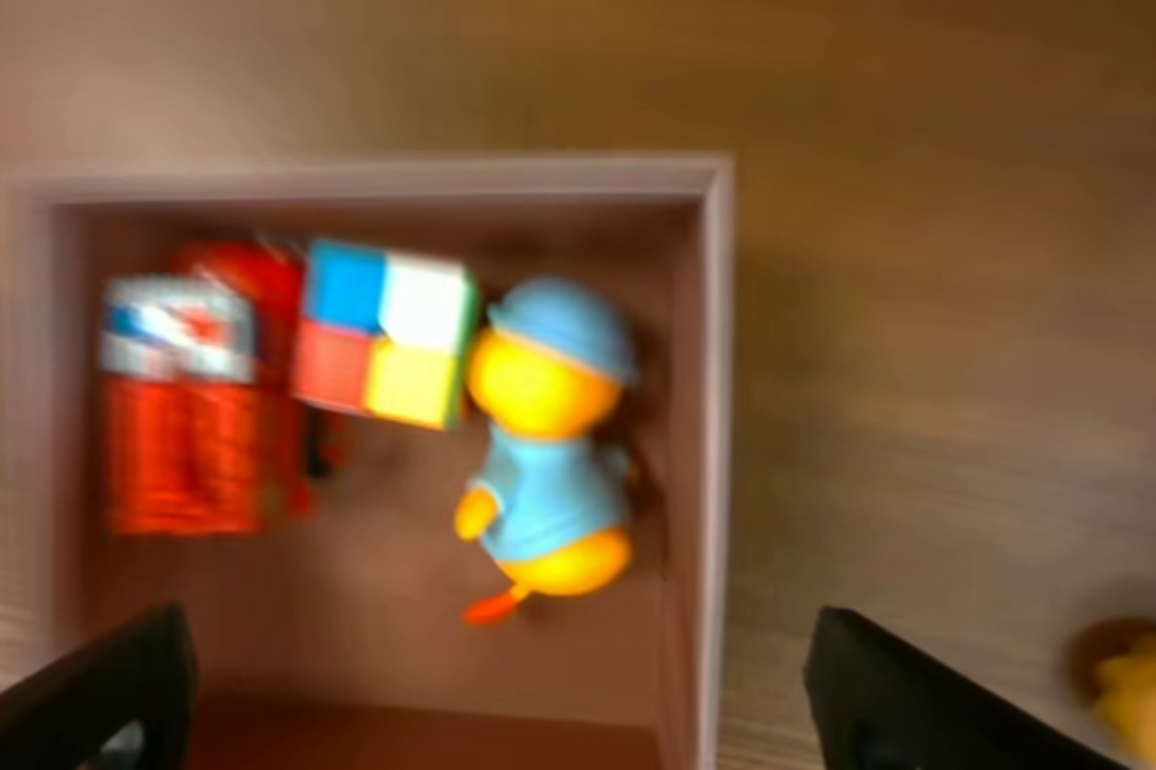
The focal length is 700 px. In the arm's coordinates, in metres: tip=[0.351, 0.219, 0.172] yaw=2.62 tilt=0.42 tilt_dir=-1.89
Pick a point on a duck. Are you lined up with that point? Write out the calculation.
Duck: pixel (543, 511)
Where the gripper would land: (545, 482)
Offset right in the picture ≈ 0.000 m
Offset up in the picture ≈ -0.009 m
Picture right, in the arm's axes = (cos(yaw), sin(yaw)) = (cos(2.62), sin(2.62)) = (-0.867, 0.498)
Picture up, in the arm's axes = (-sin(yaw), cos(yaw)) = (-0.498, -0.867)
Move = offset right × picture right + offset up × picture up = 0.000 × (-0.867, 0.498) + (-0.009) × (-0.498, -0.867) = (0.004, 0.008) m
Goal = tip + move = (0.351, 0.219) + (0.004, 0.008) = (0.355, 0.227) m
Length of the move = √(0.004² + 0.008²) = 0.009 m
Lined up (within 0.02 m)? 0.009 < 0.02, so yes
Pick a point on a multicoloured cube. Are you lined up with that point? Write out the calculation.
Multicoloured cube: pixel (391, 301)
Where the gripper would land: (545, 482)
Offset right in the picture ≈ -0.050 m
Offset up in the picture ≈ 0.059 m
Picture right, in the arm's axes = (cos(yaw), sin(yaw)) = (cos(2.62), sin(2.62)) = (-0.867, 0.498)
Picture up, in the arm's axes = (-sin(yaw), cos(yaw)) = (-0.498, -0.867)
Move = offset right × picture right + offset up × picture up = -0.050 × (-0.867, 0.498) + 0.059 × (-0.498, -0.867) = (0.014, -0.076) m
Goal = tip + move = (0.351, 0.219) + (0.014, -0.076) = (0.365, 0.143) m
Length of the move = √(0.014² + (-0.076)²) = 0.077 m
Lined up (within 0.02 m)? 0.077 ≥ 0.02, so no
